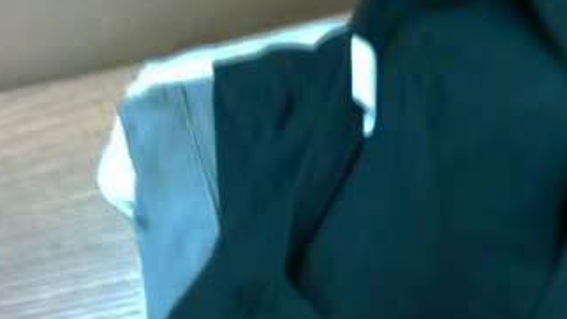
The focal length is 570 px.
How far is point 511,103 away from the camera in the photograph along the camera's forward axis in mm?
224

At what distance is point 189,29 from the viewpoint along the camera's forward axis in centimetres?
38.8

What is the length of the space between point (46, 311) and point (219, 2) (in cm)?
21.5

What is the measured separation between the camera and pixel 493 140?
22.2cm

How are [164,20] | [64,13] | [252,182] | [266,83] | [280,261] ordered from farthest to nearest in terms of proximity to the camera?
[164,20]
[64,13]
[266,83]
[252,182]
[280,261]

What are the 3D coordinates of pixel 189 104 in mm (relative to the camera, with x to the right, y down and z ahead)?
(-46, -27, 283)

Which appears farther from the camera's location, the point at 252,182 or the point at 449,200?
the point at 252,182

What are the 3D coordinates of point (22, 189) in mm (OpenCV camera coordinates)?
(-163, 19, 363)

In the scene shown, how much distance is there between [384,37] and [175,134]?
0.11 m

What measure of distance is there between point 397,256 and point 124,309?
0.19m

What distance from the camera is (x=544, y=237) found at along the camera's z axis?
210 mm

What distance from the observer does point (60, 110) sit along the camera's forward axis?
38.0 cm

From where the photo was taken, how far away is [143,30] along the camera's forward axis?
380mm

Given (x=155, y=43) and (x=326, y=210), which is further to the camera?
(x=155, y=43)

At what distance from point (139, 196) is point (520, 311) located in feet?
0.57

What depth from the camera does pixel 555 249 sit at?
209mm

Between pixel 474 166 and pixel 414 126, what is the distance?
2.9 centimetres

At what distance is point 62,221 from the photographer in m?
0.35

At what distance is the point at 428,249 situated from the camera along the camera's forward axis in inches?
8.53

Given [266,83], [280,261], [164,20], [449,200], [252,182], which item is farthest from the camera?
[164,20]

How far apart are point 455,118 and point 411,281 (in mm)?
67

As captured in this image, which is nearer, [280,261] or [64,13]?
[280,261]

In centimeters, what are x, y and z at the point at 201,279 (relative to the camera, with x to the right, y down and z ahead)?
(-2.8, 4.2, 20.0)
